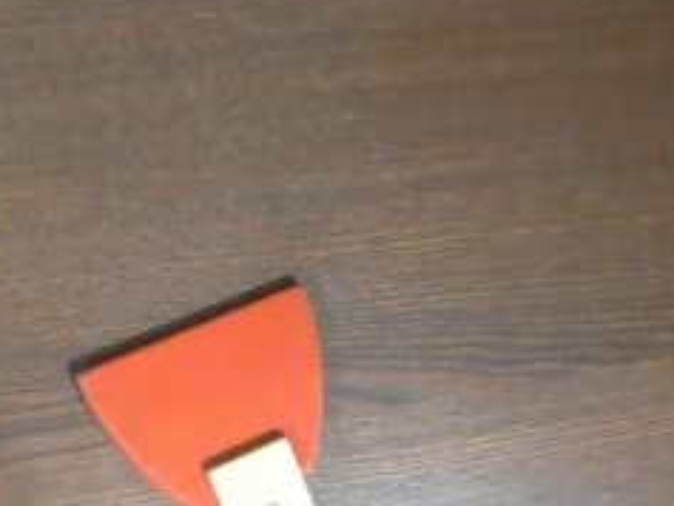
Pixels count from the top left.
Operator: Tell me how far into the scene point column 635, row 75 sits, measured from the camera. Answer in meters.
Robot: 0.450 m
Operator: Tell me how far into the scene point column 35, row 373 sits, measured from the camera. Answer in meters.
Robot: 0.345 m
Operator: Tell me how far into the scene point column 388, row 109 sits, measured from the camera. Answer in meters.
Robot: 0.407 m
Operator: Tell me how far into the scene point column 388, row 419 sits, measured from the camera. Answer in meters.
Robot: 0.391 m
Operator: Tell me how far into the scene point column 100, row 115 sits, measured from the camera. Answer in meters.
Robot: 0.365 m
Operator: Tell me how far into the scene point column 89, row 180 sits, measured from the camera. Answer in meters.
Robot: 0.361 m
